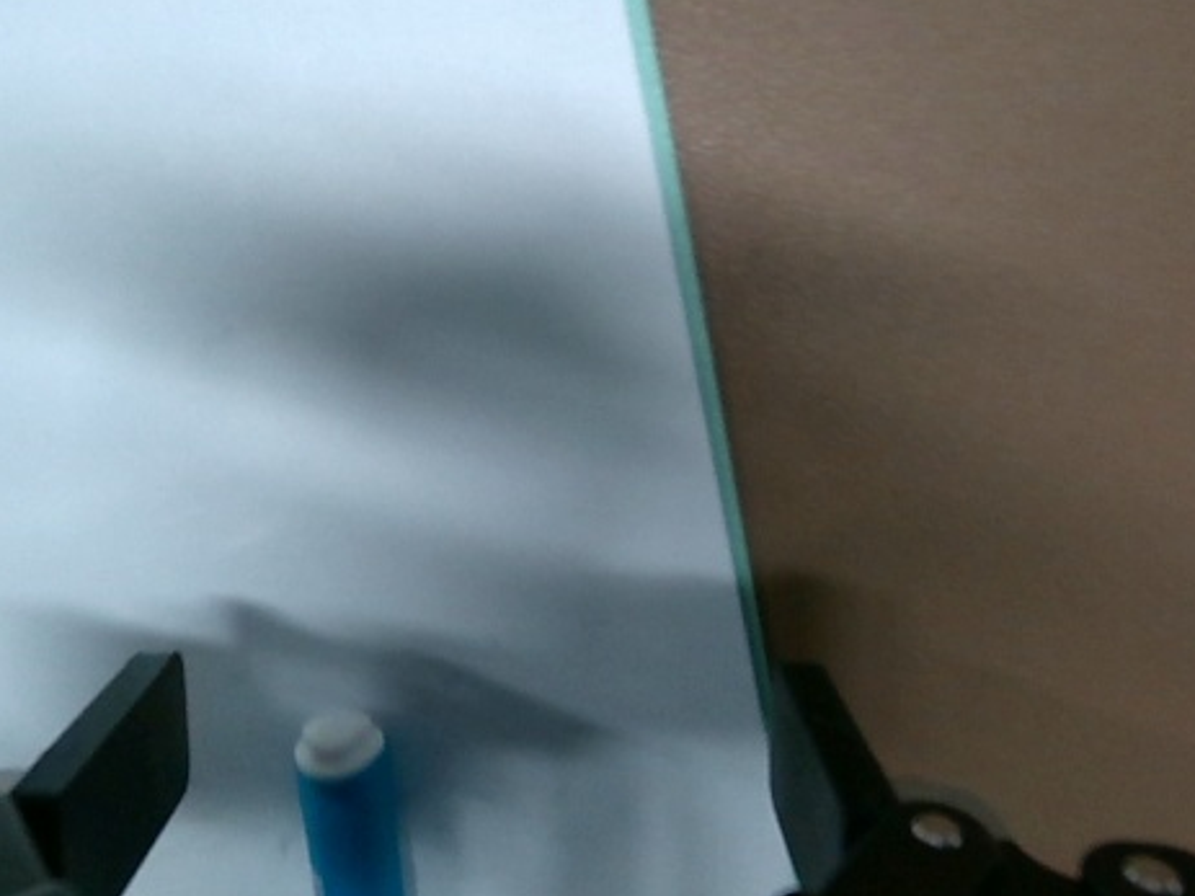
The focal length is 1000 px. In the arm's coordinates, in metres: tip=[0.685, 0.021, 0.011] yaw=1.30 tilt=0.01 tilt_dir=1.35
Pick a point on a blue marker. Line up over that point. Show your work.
Blue marker: pixel (344, 768)
Spot straight below the gripper: (490, 650)
Error right in the image ≈ -0.025 m
Error up in the image ≈ -0.016 m
Image right, in the arm's axes = (cos(yaw), sin(yaw)) = (cos(1.30), sin(1.30)) = (0.267, 0.964)
Image up, in the arm's axes = (-sin(yaw), cos(yaw)) = (-0.964, 0.267)
Move = error right × image right + error up × image up = -0.025 × (0.267, 0.964) + (-0.016) × (-0.964, 0.267) = (0.009, -0.028) m
Target = tip + move = (0.685, 0.021) + (0.009, -0.028) = (0.694, -0.007) m
Length of the move = √(0.009² + (-0.028)²) = 0.029 m
Lined up to begin with (within 0.02 m)? 0.029 ≥ 0.02, so no
